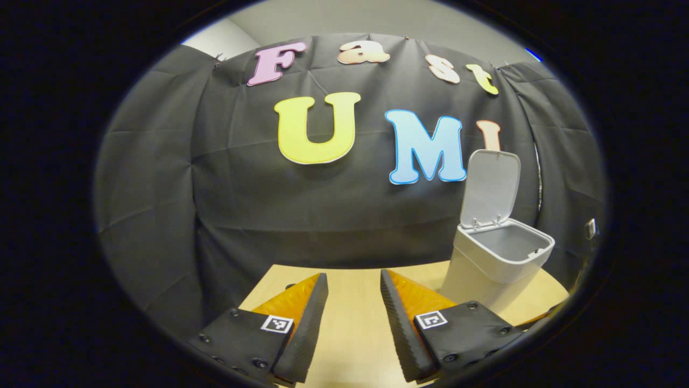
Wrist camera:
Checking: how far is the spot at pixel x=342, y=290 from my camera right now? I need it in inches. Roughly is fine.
22 inches
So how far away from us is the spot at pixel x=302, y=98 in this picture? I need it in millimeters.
576 millimeters
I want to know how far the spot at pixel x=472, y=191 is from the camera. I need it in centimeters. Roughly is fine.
33 centimeters
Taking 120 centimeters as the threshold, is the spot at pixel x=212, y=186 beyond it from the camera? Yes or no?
no
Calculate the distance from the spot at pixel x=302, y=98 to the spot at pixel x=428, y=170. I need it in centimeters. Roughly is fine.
61 centimeters
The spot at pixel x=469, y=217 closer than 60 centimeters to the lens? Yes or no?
yes
